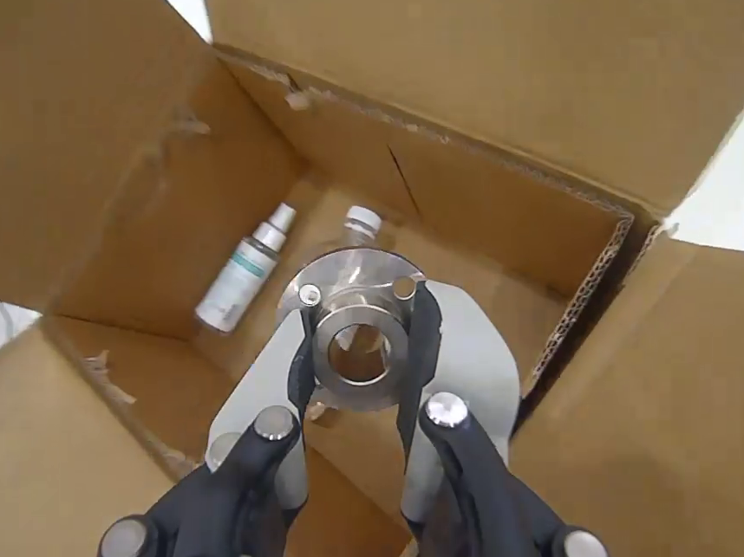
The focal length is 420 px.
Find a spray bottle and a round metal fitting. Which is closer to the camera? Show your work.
Spray bottle: at (246, 267), depth: about 39.2 cm
Round metal fitting: at (355, 351), depth: about 13.5 cm
Depths: 13.5 < 39.2
Closer to the camera: round metal fitting
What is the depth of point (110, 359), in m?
0.298
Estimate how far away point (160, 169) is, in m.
0.309
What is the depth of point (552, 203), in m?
0.201
